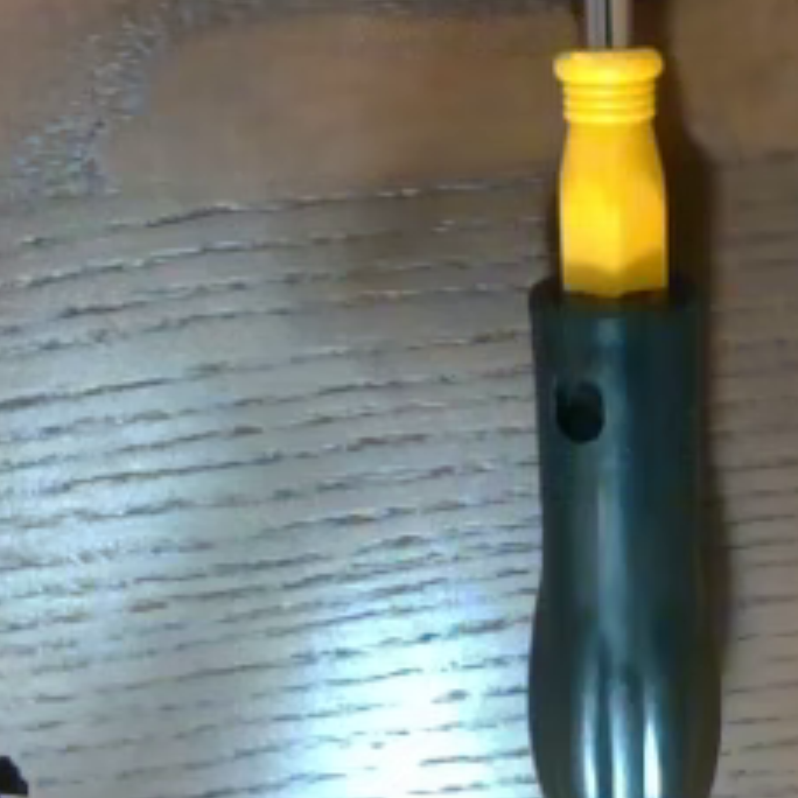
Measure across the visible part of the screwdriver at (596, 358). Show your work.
True size: about 1.7 cm
Endpoints: (537, 358), (701, 358)
Apparent size = 701 - 537 = 164 px
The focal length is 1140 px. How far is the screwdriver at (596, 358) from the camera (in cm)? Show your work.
Distance = focal length * true size / apparent size = 1140 * 1.7 / 164 = 11.8 cm
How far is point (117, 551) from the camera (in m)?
0.145
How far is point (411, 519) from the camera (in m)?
0.142
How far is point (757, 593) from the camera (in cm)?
14.6
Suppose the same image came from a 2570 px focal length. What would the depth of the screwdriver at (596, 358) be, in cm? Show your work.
Distance = focal length * true size / apparent size = 2570 * 1.7 / 164 = 26.6 cm
